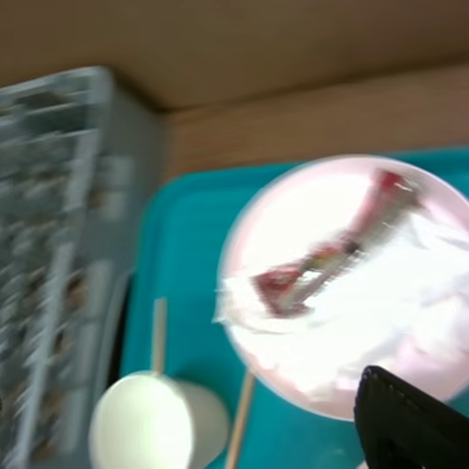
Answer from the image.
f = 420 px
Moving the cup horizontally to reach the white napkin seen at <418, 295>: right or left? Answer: Right
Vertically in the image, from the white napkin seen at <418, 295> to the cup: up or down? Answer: Down
